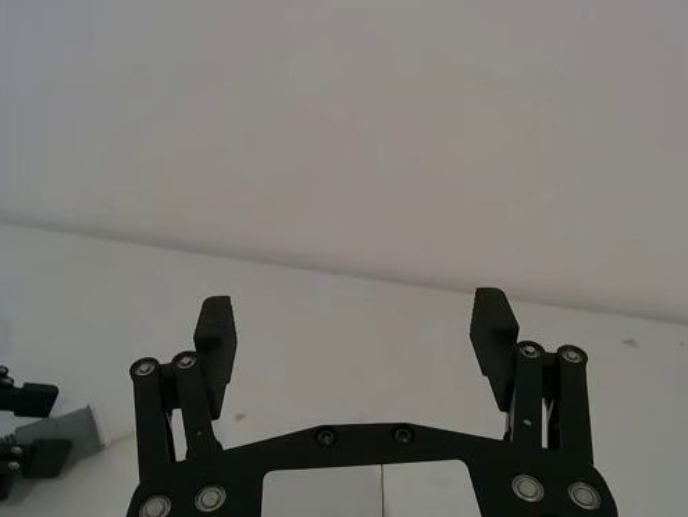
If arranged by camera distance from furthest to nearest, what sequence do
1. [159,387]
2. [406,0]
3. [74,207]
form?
[74,207], [406,0], [159,387]

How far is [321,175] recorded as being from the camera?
431 millimetres

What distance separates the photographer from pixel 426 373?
1.189ft

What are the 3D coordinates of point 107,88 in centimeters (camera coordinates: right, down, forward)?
(-18.4, -13.3, 41.9)

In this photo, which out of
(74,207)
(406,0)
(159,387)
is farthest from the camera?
(74,207)

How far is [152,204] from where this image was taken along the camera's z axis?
0.471m

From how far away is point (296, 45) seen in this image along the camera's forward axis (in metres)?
0.377

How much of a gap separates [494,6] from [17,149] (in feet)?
1.314

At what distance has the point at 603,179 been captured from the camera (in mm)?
388

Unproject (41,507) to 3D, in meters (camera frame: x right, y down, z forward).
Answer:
(-0.141, 0.116, 0.250)

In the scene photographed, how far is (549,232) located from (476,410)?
15.7 centimetres

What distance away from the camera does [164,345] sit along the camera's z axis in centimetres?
36.9

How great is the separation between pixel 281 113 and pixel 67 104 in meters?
0.178

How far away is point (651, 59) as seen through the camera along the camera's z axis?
0.341 meters

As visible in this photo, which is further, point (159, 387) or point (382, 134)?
point (382, 134)

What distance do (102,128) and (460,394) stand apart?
34.5cm

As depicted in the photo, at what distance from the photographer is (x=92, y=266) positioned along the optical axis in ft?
1.444

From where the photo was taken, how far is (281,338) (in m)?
0.386

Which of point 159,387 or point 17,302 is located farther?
point 17,302

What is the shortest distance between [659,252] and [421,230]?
17.6 centimetres

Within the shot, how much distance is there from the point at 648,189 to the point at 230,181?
0.314 meters

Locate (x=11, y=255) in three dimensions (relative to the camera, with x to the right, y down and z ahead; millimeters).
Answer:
(-276, -3, 445)
